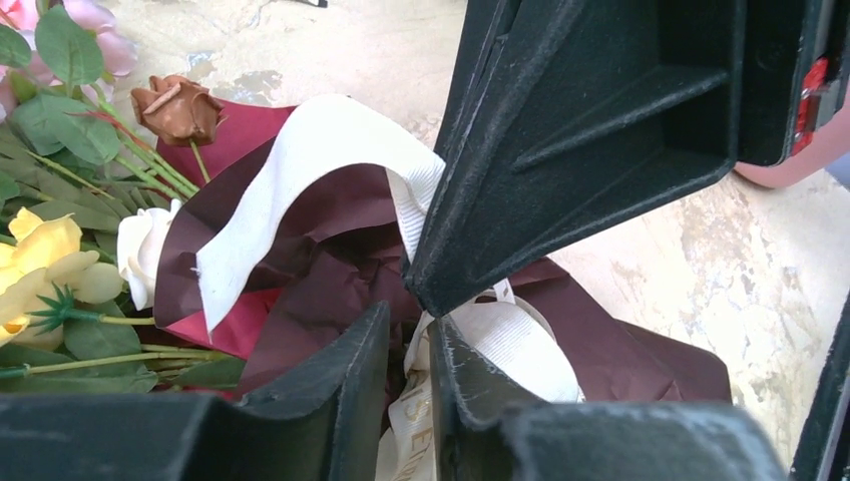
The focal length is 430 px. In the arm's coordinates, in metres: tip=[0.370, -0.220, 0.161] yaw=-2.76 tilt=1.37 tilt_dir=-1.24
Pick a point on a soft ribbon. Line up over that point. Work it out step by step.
Soft ribbon: at (335, 135)
Where the gripper would land: (409, 313)
Gap right in the picture: about -0.032 m
Gap up in the picture: about 0.023 m
Picture right, in the arm's axes = (cos(yaw), sin(yaw)) = (cos(-2.76), sin(-2.76)) = (-0.928, -0.372)
Picture up, in the arm's axes = (-sin(yaw), cos(yaw)) = (0.372, -0.928)
Move = gap right * picture right + gap up * picture up = -0.032 * (-0.928, -0.372) + 0.023 * (0.372, -0.928) = (0.038, -0.009) m
Target = tip + move = (0.370, -0.220) + (0.038, -0.009) = (0.408, -0.229) m
Distance to move = sqrt(0.038^2 + (-0.009)^2) = 0.039 m
Lined up already (within 0.02 m)? 0.039 >= 0.02, so no
